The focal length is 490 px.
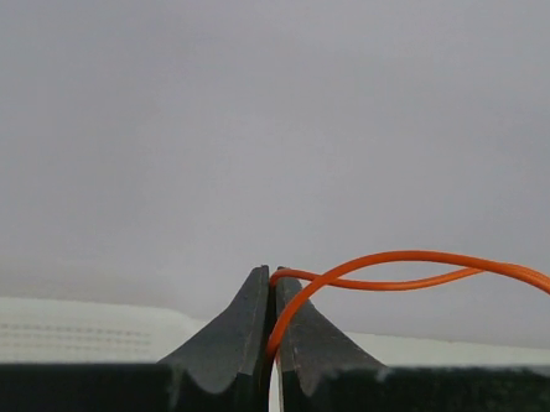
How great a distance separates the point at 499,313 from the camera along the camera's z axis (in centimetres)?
68.7

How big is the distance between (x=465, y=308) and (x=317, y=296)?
21.8 centimetres

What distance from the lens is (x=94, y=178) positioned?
45.9cm

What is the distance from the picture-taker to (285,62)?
383 millimetres

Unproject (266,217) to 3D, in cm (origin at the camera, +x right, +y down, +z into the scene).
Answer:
(-1.2, 1.3, 51.1)

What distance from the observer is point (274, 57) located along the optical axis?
380mm

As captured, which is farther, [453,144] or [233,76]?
[453,144]

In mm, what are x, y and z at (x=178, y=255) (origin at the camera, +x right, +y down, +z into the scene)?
(-113, 58, 550)

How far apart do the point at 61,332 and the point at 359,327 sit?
1.296 ft

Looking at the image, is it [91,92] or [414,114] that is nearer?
[91,92]

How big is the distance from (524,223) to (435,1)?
0.299m

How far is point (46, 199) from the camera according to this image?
47.5 centimetres

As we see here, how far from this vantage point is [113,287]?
0.588m

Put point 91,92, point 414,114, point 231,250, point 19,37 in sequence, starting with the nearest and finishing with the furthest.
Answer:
point 19,37 < point 91,92 < point 414,114 < point 231,250

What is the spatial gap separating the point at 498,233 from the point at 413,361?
24.8 centimetres

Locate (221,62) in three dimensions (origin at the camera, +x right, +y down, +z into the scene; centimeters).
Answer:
(-4.4, -11.1, 37.9)

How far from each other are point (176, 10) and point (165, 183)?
0.565ft

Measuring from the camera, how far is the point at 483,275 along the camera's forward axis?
0.613 meters

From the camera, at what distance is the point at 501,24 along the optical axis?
37.1 cm

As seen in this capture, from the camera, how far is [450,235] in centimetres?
55.1

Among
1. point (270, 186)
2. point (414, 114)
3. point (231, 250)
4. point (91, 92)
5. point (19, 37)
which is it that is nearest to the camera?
point (19, 37)

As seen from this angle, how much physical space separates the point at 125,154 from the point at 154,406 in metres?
0.432

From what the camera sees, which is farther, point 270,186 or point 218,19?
point 270,186
